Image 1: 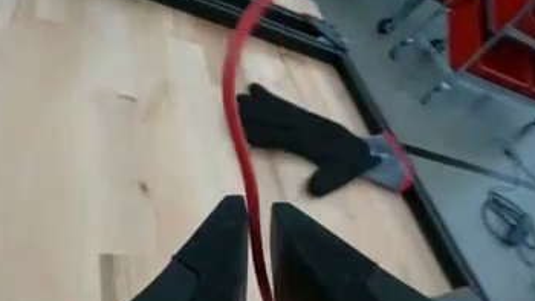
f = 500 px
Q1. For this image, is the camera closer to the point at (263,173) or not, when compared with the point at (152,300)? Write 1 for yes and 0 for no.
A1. 0

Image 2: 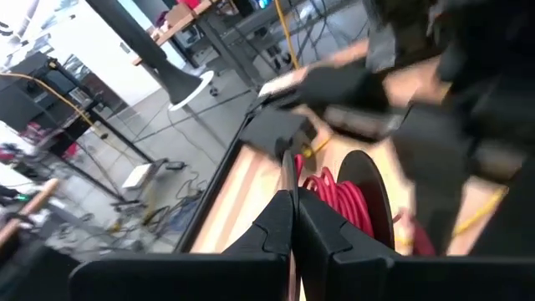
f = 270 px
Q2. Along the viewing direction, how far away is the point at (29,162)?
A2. approx. 228.3 centimeters

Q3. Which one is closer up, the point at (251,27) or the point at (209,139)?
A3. the point at (251,27)

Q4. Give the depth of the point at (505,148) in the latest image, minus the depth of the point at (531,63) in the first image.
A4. -312.3 centimeters

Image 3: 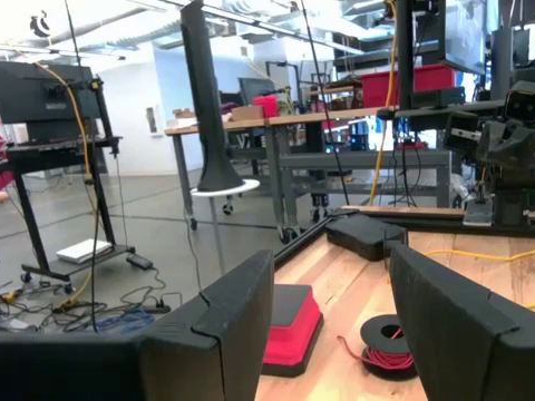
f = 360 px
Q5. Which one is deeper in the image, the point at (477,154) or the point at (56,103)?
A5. the point at (56,103)

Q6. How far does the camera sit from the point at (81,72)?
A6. approx. 251.8 centimeters

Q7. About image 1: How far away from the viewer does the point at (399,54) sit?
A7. approx. 335.2 centimeters

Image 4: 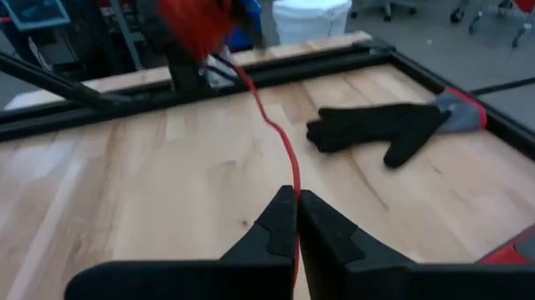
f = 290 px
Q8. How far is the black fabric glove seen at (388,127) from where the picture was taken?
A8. approx. 35.9 centimeters

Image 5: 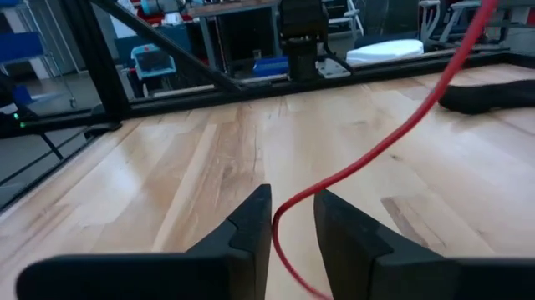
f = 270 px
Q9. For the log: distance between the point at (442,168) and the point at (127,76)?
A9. approx. 241.4 centimeters

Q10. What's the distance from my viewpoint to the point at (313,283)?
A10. approx. 15.7 centimeters

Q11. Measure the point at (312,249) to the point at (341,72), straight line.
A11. approx. 39.6 centimeters

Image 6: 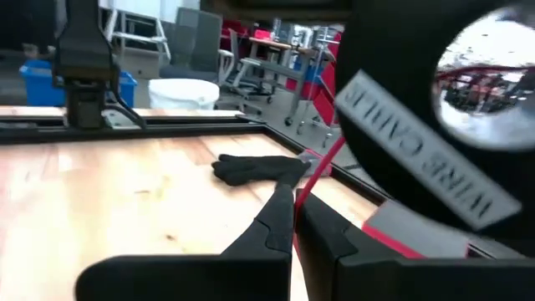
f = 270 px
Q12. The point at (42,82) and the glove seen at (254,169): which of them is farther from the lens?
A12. the point at (42,82)

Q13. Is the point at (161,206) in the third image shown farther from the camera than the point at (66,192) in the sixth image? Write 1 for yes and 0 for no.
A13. 1

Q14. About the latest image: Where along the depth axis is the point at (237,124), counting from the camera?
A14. approx. 62.6 centimeters

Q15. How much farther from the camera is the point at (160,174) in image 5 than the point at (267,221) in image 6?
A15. 22.7 centimeters

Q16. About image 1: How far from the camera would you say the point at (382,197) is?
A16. approx. 54.9 centimeters

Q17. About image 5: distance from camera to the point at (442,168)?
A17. approx. 23.6 centimeters

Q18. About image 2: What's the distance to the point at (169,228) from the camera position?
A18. approx. 202.6 centimeters

